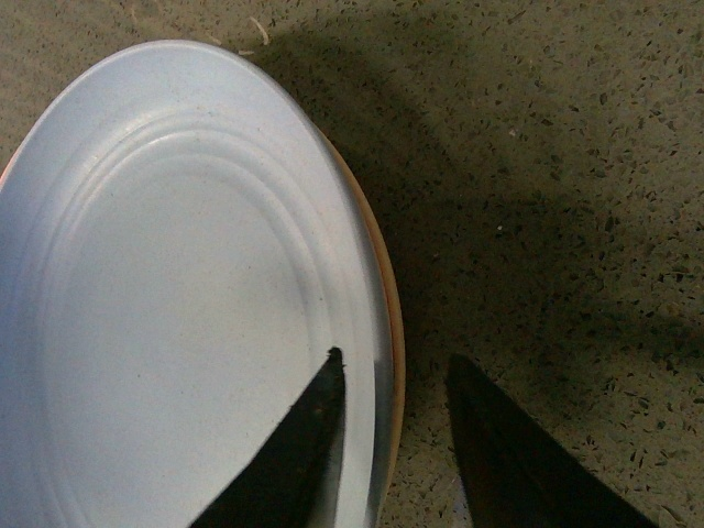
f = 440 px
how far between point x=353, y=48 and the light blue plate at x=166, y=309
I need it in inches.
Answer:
4.8 inches
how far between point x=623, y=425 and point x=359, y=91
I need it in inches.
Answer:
5.3 inches
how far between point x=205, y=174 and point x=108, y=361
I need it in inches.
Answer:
3.6 inches
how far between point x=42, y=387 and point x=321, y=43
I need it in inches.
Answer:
7.7 inches
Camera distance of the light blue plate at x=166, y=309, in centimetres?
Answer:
17.0 centimetres
